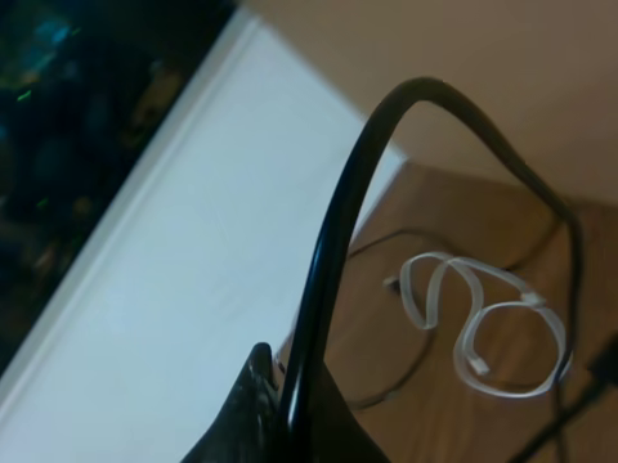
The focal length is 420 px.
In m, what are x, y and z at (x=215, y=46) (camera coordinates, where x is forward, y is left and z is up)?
(0.600, 0.137, 0.271)

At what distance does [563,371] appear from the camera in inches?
18.44

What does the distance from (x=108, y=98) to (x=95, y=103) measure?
0.161ft

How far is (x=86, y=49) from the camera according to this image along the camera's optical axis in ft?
4.524

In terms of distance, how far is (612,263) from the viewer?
48.8 centimetres

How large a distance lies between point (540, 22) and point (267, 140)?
39.9cm

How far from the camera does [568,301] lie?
0.499 meters

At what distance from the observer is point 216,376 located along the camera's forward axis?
2.389 ft

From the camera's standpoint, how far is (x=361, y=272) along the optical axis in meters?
0.736

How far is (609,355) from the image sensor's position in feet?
1.472

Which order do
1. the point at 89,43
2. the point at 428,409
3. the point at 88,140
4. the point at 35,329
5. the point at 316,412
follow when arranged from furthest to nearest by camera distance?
the point at 88,140
the point at 89,43
the point at 35,329
the point at 428,409
the point at 316,412

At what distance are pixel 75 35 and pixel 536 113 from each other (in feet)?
4.854

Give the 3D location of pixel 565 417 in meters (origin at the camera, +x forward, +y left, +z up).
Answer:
(0.446, -0.261, -0.190)

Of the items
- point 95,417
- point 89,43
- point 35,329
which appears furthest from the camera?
point 89,43

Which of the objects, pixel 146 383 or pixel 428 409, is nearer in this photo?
pixel 428 409

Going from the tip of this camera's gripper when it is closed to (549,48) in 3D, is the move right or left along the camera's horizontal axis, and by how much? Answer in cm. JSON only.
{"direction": "right", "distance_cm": 20.6}

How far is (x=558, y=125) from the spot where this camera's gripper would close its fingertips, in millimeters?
459

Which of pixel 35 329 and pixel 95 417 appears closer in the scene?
pixel 35 329

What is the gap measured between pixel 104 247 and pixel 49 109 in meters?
1.112

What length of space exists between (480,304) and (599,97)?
0.284 meters

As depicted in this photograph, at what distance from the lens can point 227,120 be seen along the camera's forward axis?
2.010 feet

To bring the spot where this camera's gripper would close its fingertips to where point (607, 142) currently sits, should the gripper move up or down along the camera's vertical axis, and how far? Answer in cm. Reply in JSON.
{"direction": "up", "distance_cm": 12.1}

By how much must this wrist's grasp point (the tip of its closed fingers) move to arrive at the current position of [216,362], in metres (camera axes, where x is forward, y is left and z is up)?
(0.625, 0.154, -0.194)

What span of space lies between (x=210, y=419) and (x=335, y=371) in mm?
263

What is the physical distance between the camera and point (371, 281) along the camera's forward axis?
71.3cm

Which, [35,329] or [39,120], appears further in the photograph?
[39,120]

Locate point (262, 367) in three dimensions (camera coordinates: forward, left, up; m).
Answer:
(0.086, 0.010, -0.028)
